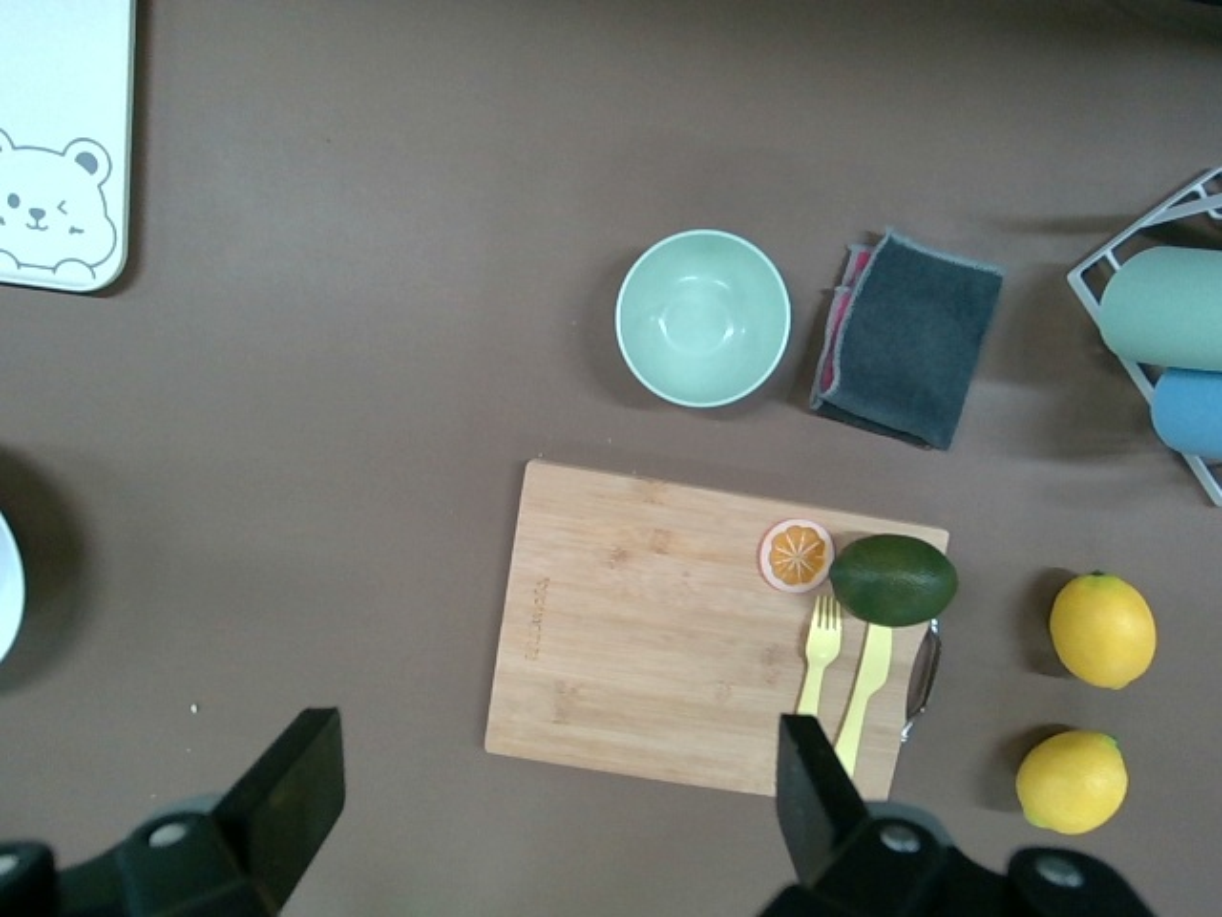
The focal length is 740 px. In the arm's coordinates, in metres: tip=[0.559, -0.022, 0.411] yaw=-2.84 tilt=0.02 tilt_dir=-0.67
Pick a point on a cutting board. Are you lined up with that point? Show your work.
Cutting board: pixel (652, 663)
Going straight down, the gripper lands at: (601, 486)
Error right in the image: about 0.039 m
Error up in the image: about -0.142 m
Image right, in the arm's axes = (cos(yaw), sin(yaw)) = (cos(-2.84), sin(-2.84)) = (-0.955, -0.297)
Image up, in the arm's axes = (-sin(yaw), cos(yaw)) = (0.297, -0.955)
Move = error right * image right + error up * image up = 0.039 * (-0.955, -0.297) + (-0.142) * (0.297, -0.955) = (-0.079, 0.124) m
Target = tip + move = (0.559, -0.022) + (-0.079, 0.124) = (0.480, 0.102) m
Distance to move = sqrt((-0.079)^2 + 0.124^2) = 0.147 m
Lined up (within 0.02 m)? 0.147 >= 0.02, so no
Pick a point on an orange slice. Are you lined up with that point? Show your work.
Orange slice: pixel (795, 549)
Going straight down, the gripper lands at: (601, 486)
Error right in the image: about 0.147 m
Error up in the image: about -0.050 m
Image right, in the arm's axes = (cos(yaw), sin(yaw)) = (cos(-2.84), sin(-2.84)) = (-0.955, -0.297)
Image up, in the arm's axes = (-sin(yaw), cos(yaw)) = (0.297, -0.955)
Move = error right * image right + error up * image up = 0.147 * (-0.955, -0.297) + (-0.050) * (0.297, -0.955) = (-0.155, 0.004) m
Target = tip + move = (0.559, -0.022) + (-0.155, 0.004) = (0.404, -0.018) m
Distance to move = sqrt((-0.155)^2 + 0.004^2) = 0.155 m
Lined up (within 0.02 m)? 0.155 >= 0.02, so no
